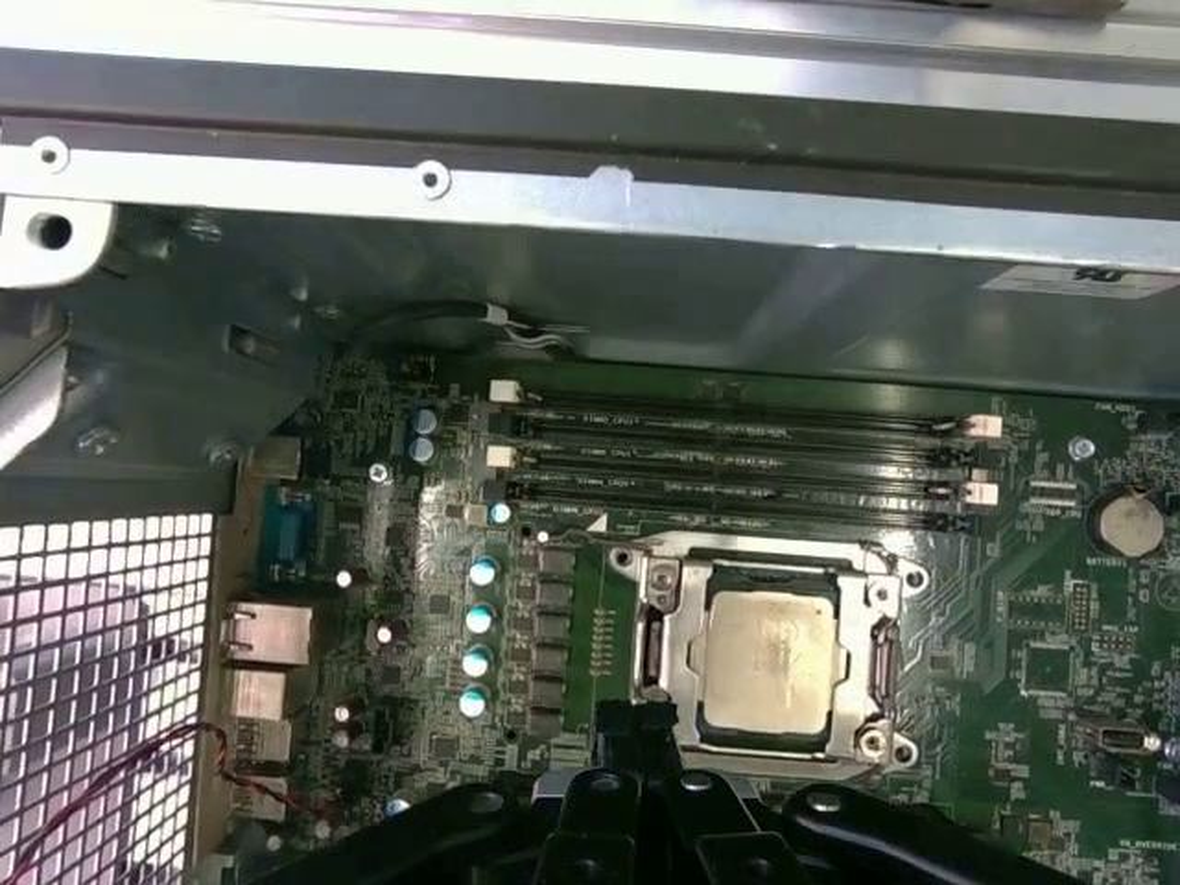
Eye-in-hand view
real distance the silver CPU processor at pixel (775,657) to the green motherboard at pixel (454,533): 10.9 cm
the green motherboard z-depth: 23.9 cm
